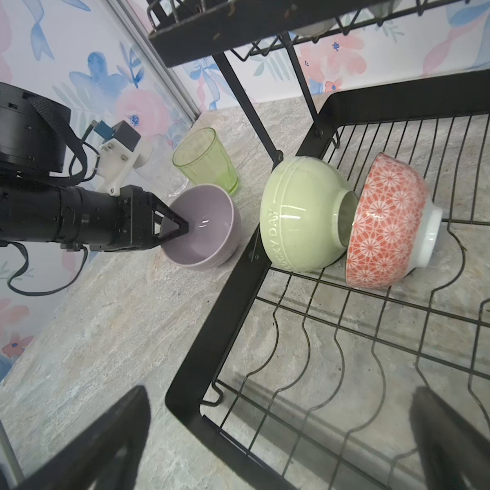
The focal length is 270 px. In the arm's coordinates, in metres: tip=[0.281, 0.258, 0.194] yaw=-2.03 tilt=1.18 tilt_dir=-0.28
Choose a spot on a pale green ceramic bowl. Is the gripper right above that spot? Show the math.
Pale green ceramic bowl: pixel (308, 203)
Spot straight below the gripper: (367, 446)
Offset right in the picture ≈ 0.000 m
Offset up in the picture ≈ 0.155 m
Picture right, in the arm's axes = (cos(yaw), sin(yaw)) = (cos(-2.03), sin(-2.03)) = (-0.443, -0.896)
Picture up, in the arm's axes = (-sin(yaw), cos(yaw)) = (0.896, -0.443)
Move = offset right × picture right + offset up × picture up = 0.000 × (-0.443, -0.896) + 0.155 × (0.896, -0.443) = (0.139, -0.069) m
New position = tip + move = (0.281, 0.258) + (0.139, -0.069) = (0.420, 0.189) m
Distance to move = √(0.139² + (-0.069)²) = 0.155 m
Lined up (within 0.02 m)? 0.155 ≥ 0.02, so no
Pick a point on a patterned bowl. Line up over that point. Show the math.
Patterned bowl: pixel (397, 218)
Spot straight below the gripper: (367, 446)
Offset right in the picture ≈ 0.064 m
Offset up in the picture ≈ 0.116 m
Picture right, in the arm's axes = (cos(yaw), sin(yaw)) = (cos(-2.03), sin(-2.03)) = (-0.443, -0.896)
Picture up, in the arm's axes = (-sin(yaw), cos(yaw)) = (0.896, -0.443)
Move = offset right × picture right + offset up × picture up = 0.064 × (-0.443, -0.896) + 0.116 × (0.896, -0.443) = (0.076, -0.109) m
New position = tip + move = (0.281, 0.258) + (0.076, -0.109) = (0.357, 0.149) m
Distance to move = √(0.076² + (-0.109)²) = 0.133 m
Lined up before moving (within 0.02 m)? 0.133 ≥ 0.02, so no
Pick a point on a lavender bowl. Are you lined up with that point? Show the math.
Lavender bowl: pixel (204, 247)
Spot straight below the gripper: (367, 446)
Offset right in the picture ≈ -0.183 m
Offset up in the picture ≈ 0.231 m
Picture right, in the arm's axes = (cos(yaw), sin(yaw)) = (cos(-2.03), sin(-2.03)) = (-0.443, -0.896)
Picture up, in the arm's axes = (-sin(yaw), cos(yaw)) = (0.896, -0.443)
Move = offset right × picture right + offset up × picture up = -0.183 × (-0.443, -0.896) + 0.231 × (0.896, -0.443) = (0.288, 0.062) m
New position = tip + move = (0.281, 0.258) + (0.288, 0.062) = (0.569, 0.320) m
Distance to move = √(0.288² + 0.062²) = 0.295 m
Lined up (within 0.02 m)? 0.295 ≥ 0.02, so no
